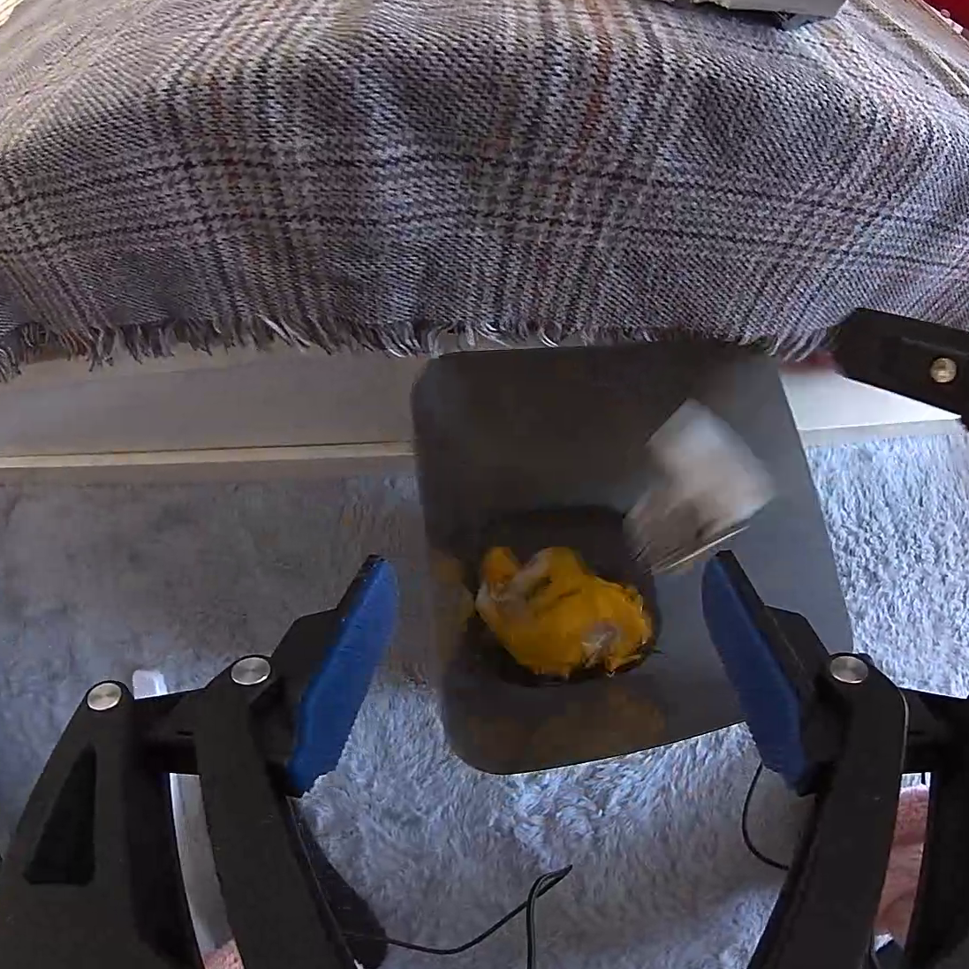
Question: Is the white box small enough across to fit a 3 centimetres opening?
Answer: No.

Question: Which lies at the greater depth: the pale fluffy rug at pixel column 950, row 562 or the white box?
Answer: pale fluffy rug

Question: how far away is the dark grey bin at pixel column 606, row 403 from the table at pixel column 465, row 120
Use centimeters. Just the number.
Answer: 14.9

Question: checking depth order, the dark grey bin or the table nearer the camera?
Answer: table

